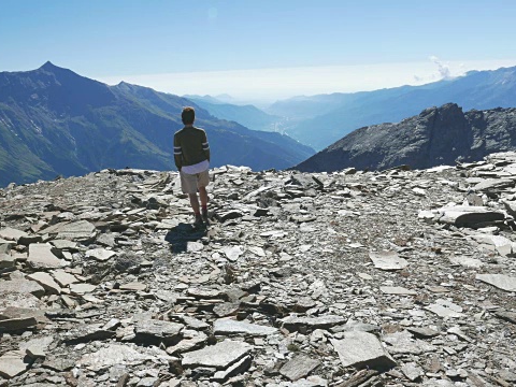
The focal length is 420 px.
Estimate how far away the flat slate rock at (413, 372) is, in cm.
573.2
